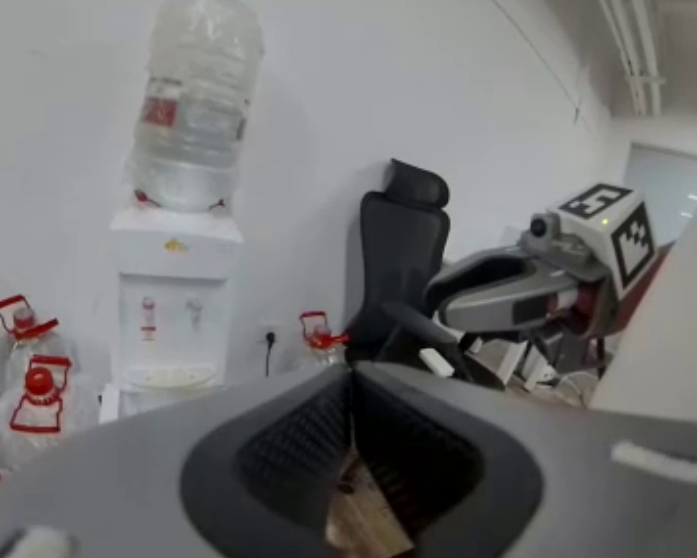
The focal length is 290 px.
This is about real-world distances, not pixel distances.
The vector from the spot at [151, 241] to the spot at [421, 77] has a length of 114 cm.
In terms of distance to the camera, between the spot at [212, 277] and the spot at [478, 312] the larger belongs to the spot at [212, 277].
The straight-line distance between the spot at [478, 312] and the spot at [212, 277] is 61 cm.
